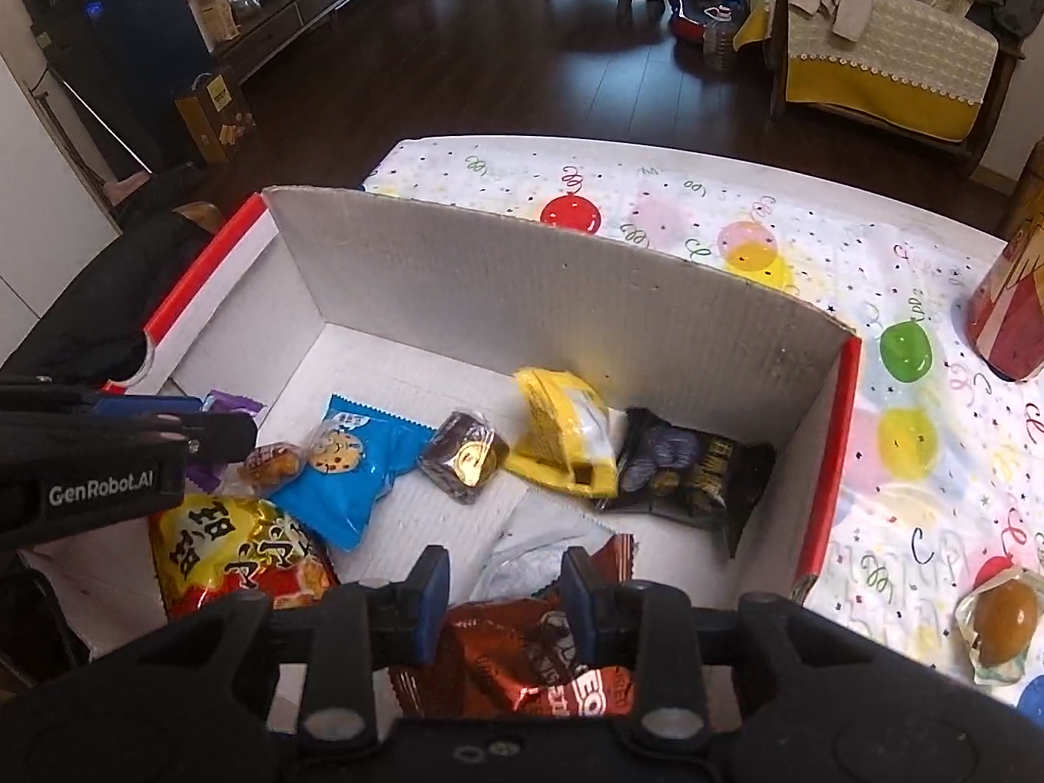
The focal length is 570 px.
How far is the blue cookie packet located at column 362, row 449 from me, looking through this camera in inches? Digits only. 10
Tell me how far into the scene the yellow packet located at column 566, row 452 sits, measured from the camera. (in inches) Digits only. 10
